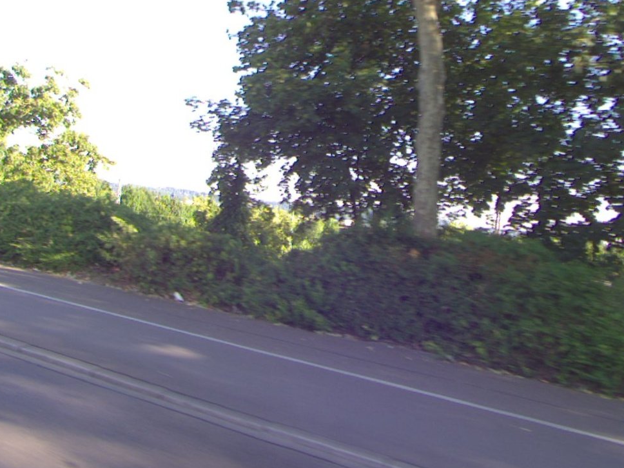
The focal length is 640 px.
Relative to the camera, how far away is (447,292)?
29.3 ft

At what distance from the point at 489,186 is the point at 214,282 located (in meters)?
5.39

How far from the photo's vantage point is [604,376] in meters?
7.78

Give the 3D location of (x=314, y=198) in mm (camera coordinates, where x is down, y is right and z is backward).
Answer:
(-739, 26, -13658)

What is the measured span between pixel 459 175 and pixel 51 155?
17182 mm

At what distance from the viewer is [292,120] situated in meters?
11.5

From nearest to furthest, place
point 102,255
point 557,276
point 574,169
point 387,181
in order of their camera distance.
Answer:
1. point 557,276
2. point 574,169
3. point 102,255
4. point 387,181

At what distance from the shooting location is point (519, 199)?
37.5 feet

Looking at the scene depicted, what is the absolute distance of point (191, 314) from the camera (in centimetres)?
953

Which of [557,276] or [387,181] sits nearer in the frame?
[557,276]

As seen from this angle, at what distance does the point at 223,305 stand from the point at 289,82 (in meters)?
4.01

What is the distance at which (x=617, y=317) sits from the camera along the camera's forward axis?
26.1 ft

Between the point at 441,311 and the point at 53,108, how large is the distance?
20.0 metres

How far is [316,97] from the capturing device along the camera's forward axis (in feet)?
36.4

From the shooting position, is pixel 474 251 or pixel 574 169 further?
pixel 574 169

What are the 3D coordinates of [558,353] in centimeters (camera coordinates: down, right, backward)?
(138, 295, -793)

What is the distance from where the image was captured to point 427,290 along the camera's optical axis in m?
9.06

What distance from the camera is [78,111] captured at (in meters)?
26.0

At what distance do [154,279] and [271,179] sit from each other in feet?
27.4

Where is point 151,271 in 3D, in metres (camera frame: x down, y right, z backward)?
(0.63, -2.85, -11.06)

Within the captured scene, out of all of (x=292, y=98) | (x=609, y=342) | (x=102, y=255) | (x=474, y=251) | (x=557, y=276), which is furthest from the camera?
(x=102, y=255)

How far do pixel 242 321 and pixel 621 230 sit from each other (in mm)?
5568

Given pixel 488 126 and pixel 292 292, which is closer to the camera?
pixel 292 292
